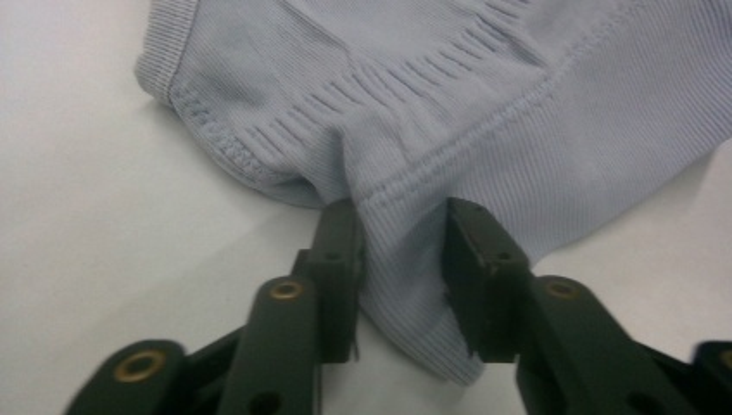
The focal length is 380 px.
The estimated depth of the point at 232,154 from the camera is 9.9 centimetres.
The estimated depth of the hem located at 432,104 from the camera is 9.8 centimetres.
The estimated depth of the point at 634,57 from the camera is 11.7 centimetres.
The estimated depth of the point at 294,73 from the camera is 10.7 centimetres.
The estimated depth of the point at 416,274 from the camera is 9.1 centimetres.
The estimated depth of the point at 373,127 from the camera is 9.5 centimetres.
